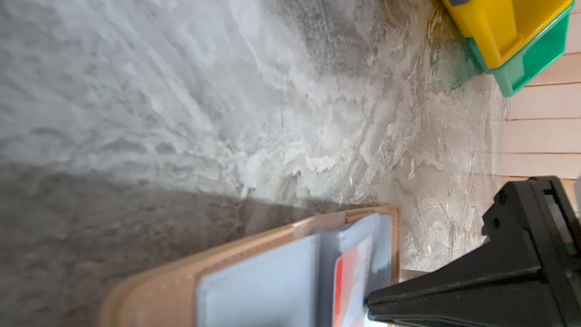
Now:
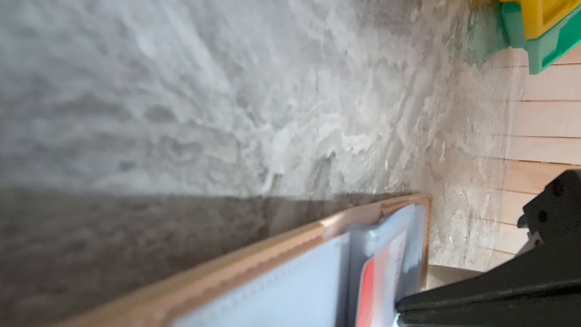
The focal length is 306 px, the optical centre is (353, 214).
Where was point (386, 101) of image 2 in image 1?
[347, 129]
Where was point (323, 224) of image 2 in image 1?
[294, 225]
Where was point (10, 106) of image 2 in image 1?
[78, 147]
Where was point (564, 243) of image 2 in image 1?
[502, 241]
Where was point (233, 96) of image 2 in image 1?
[215, 134]
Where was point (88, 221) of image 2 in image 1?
[118, 217]
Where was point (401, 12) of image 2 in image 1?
[358, 59]
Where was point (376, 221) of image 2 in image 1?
[341, 226]
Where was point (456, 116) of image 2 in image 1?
[424, 138]
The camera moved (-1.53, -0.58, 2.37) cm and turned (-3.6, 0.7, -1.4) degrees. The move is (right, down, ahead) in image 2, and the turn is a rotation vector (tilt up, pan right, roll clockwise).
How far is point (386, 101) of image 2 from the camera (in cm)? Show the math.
In image 1: (347, 129)
Lens distortion: small, but non-square pixels can throw off triangulation
Estimated depth: about 11.0 cm
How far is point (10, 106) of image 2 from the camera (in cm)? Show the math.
In image 1: (78, 147)
Lens distortion: small
Corrected for the turn = (78, 147) rotated by (3.6, -0.7, 1.4) degrees = (68, 119)
Shift in x = 68 - 10 = 58 px
Pixels from centre = 68 - 353 = -285 px
Depth = (focal length * move right - pixels from centre * move ahead) / shift = (306 * (-1.53) - (-285) * 2.37) / 58 = (-468.18 - (-675.45)) / 58 = 207.27 / 58 = 3.6 cm
